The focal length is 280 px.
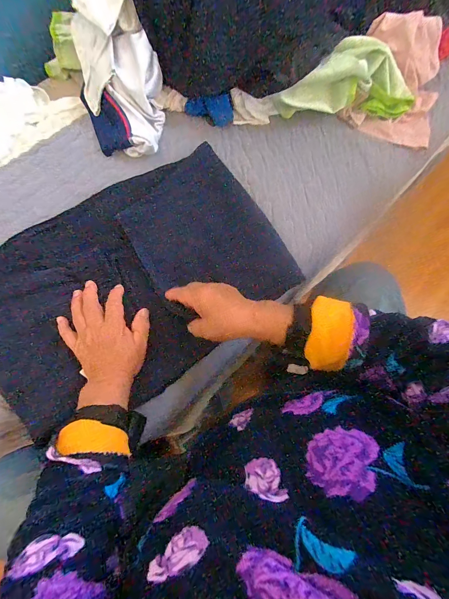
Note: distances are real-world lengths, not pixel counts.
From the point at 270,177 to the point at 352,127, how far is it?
186mm

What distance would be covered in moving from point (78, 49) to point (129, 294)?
0.459 metres

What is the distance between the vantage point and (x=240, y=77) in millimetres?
478

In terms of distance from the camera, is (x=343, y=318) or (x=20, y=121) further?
(x=20, y=121)

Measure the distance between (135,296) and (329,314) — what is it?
27.0 cm

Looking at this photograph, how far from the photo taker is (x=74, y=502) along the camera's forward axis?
0.246m

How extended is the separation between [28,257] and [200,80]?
0.416 meters

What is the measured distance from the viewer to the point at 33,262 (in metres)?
0.419

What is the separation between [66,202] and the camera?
1.542 ft

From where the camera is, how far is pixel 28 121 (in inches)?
20.37

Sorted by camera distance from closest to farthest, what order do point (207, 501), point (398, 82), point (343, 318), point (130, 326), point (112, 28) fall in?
point (207, 501), point (343, 318), point (130, 326), point (112, 28), point (398, 82)

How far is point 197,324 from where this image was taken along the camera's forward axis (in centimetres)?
37.0

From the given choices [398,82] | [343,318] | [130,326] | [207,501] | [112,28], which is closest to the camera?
[207,501]

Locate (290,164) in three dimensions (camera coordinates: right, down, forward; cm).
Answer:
(11.9, -24.3, 50.9)

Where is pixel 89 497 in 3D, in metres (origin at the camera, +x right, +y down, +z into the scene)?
(-0.120, 0.177, 0.252)

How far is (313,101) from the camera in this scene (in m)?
0.500

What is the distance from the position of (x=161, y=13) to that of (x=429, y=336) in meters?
0.602

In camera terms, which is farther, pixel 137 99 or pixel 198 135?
pixel 198 135

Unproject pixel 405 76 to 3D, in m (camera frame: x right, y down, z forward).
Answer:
(0.327, -0.403, 0.511)

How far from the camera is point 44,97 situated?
0.539 metres

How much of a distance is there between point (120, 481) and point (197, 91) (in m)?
0.603

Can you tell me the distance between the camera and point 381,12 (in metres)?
0.478

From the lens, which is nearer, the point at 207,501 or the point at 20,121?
the point at 207,501
